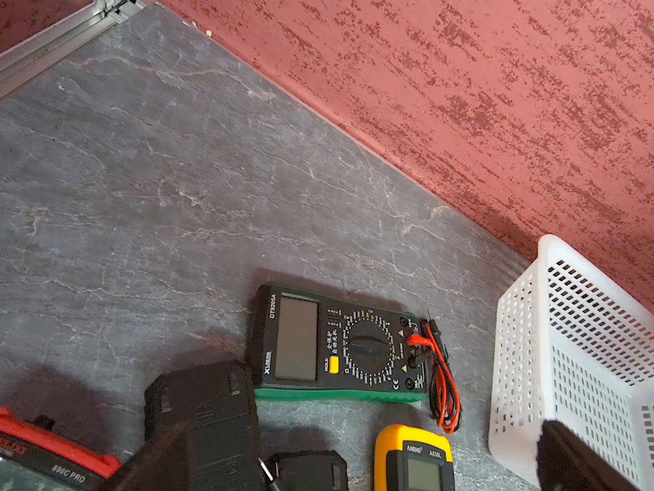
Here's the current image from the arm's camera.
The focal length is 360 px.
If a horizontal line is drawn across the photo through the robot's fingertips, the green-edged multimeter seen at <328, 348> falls above it.
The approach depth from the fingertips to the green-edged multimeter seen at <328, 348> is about 17.0 cm.
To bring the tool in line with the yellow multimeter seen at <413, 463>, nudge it right.
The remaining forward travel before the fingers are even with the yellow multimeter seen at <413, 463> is 11.8 cm.
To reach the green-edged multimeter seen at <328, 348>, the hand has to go left.
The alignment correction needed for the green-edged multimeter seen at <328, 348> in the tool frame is 2.9 cm left and 12.8 cm down.
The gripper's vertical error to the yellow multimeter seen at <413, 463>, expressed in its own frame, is 19.2 cm down.
